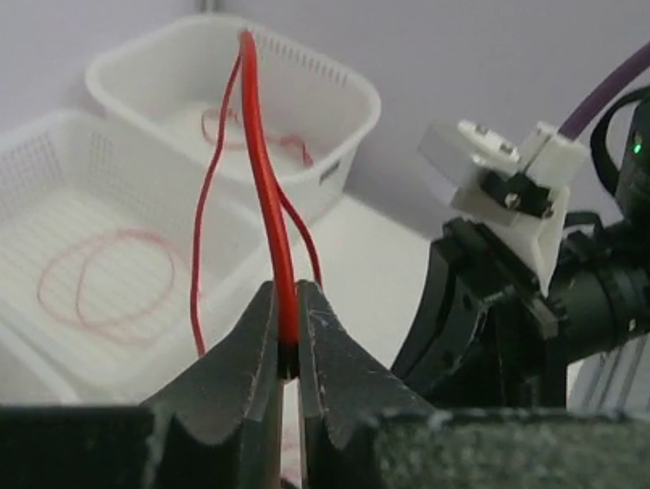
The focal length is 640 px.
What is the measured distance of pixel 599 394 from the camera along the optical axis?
2.451ft

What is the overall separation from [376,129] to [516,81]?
0.22 metres

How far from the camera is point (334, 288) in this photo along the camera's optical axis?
0.79 metres

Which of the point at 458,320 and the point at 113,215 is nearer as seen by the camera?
the point at 458,320

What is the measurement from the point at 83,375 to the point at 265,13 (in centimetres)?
58.9

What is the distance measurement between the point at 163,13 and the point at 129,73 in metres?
0.10

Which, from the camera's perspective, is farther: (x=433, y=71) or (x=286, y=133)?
(x=286, y=133)

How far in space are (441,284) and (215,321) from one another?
1.421 ft

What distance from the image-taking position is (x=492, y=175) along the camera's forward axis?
247 mm

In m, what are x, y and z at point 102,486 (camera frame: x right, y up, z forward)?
(-0.011, -0.012, 0.032)

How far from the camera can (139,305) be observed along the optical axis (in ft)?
2.36

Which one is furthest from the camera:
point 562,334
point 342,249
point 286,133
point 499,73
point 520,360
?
point 286,133

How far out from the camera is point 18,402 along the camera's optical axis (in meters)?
0.57

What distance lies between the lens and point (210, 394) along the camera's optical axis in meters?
0.08

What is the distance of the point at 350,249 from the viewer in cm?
83.8

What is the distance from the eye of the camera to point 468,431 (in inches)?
1.34

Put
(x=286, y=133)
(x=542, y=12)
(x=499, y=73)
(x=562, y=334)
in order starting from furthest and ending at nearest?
(x=286, y=133), (x=499, y=73), (x=542, y=12), (x=562, y=334)

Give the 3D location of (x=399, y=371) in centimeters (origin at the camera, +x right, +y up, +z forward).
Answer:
(3.8, -6.5, 33.0)

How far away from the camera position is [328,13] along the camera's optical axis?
846mm

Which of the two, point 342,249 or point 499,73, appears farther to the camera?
point 342,249

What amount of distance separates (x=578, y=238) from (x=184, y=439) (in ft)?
1.00

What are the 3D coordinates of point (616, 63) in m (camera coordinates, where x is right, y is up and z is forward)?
(0.314, 0.195, 0.684)

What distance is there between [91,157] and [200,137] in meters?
0.19
